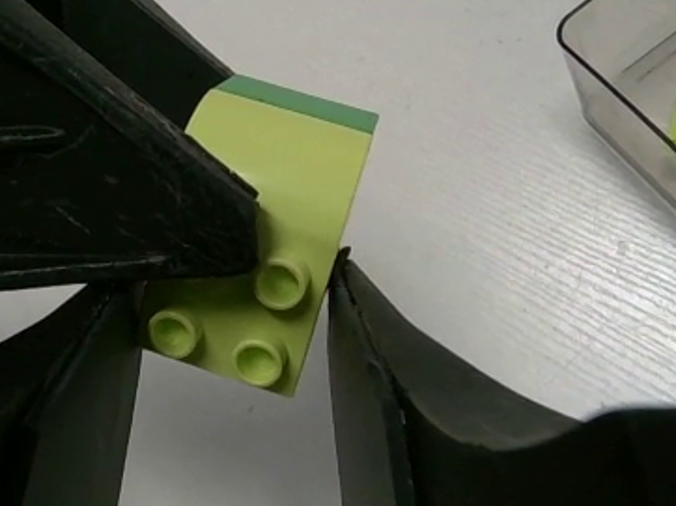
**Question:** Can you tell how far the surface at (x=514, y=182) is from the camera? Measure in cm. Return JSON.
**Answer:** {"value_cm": 31.9}

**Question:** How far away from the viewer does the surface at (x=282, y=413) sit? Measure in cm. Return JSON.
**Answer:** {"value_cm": 33.1}

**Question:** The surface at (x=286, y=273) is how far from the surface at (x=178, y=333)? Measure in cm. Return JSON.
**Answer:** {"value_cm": 2.3}

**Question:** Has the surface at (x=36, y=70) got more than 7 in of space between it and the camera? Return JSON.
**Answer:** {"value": false}

